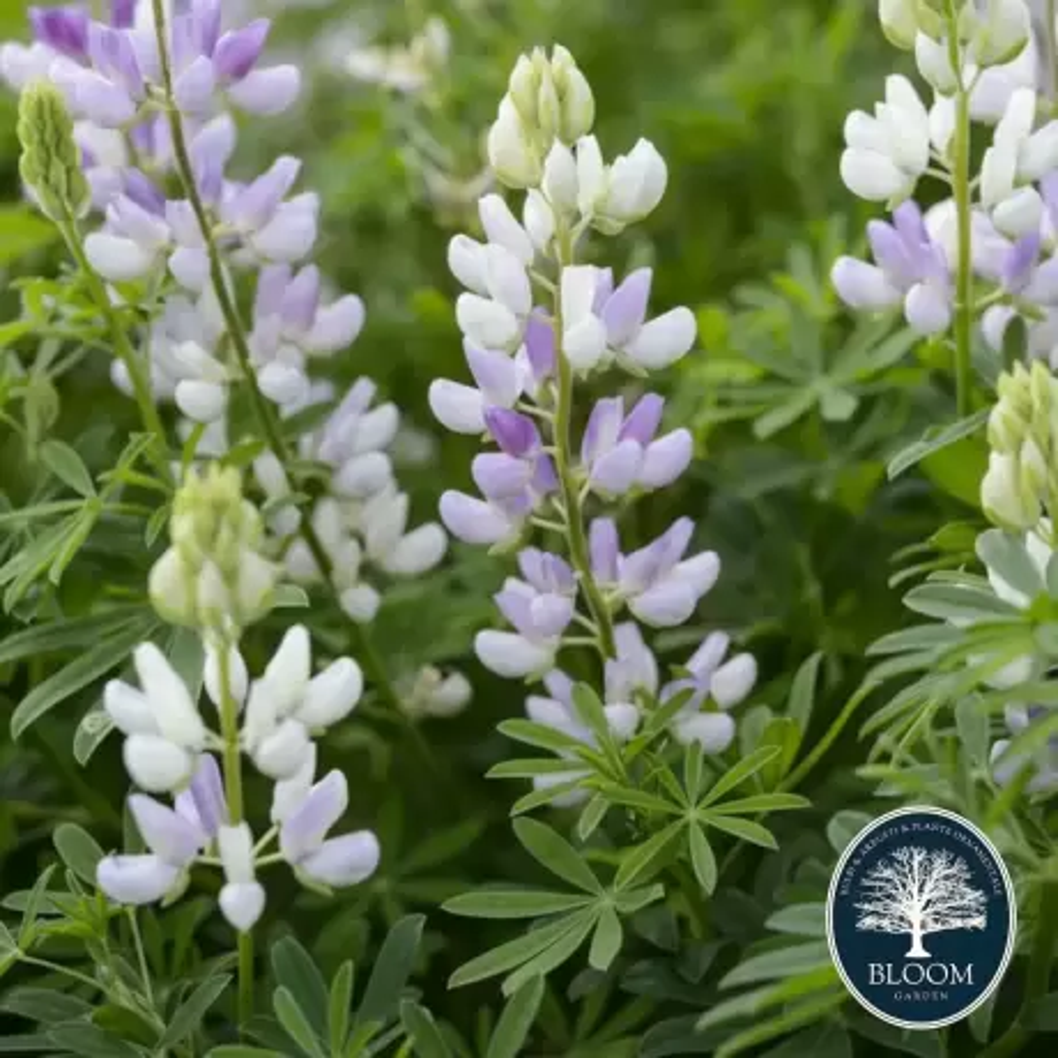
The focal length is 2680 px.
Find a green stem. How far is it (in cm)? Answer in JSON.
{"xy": [569, 477], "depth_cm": 53.0}
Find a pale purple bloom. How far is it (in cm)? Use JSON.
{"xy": [166, 838], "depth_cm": 47.6}
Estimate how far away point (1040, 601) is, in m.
0.459
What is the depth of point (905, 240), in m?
0.551
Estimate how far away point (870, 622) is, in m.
0.627
